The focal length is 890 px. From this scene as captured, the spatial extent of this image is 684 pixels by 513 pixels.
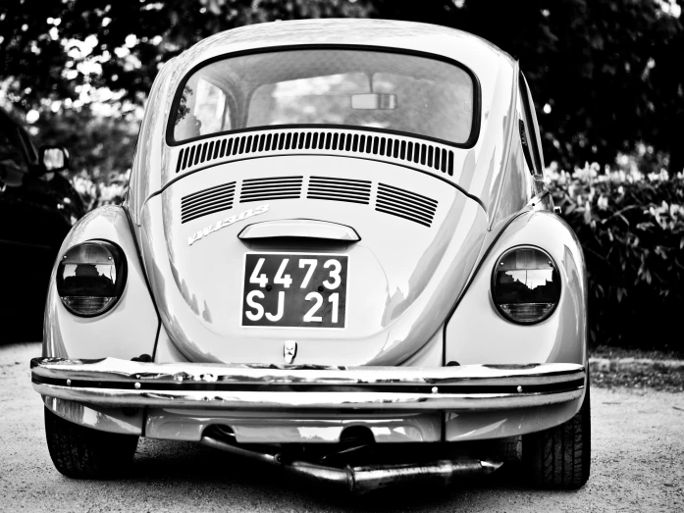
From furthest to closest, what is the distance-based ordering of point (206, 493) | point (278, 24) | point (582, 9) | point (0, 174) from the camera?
point (582, 9), point (0, 174), point (278, 24), point (206, 493)

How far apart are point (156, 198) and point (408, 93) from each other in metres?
1.16

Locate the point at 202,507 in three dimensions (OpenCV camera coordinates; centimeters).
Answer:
(-48, 86, 306)

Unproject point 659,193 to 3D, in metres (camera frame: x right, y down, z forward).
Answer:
(2.63, -0.52, 7.41)

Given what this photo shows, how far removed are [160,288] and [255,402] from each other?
634 mm

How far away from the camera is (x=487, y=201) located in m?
3.26

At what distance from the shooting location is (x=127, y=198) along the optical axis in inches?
141

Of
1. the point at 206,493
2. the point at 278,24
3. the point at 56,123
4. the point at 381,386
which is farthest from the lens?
the point at 56,123

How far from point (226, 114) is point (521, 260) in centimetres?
152

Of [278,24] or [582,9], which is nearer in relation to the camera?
[278,24]

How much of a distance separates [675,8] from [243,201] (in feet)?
36.6

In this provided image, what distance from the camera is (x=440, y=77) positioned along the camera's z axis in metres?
3.73

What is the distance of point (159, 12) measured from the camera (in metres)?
9.84

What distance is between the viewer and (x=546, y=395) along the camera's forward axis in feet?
9.29

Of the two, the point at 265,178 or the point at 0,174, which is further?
the point at 0,174

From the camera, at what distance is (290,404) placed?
105 inches

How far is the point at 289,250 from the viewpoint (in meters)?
3.02

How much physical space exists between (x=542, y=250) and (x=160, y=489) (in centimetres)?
162

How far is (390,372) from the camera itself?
2.69 metres

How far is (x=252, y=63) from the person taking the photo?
3.86 m

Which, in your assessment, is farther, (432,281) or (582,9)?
(582,9)

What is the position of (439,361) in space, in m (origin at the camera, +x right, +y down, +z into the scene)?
(0.32, 0.34, 2.93)

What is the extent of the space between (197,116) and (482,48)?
1.24 metres
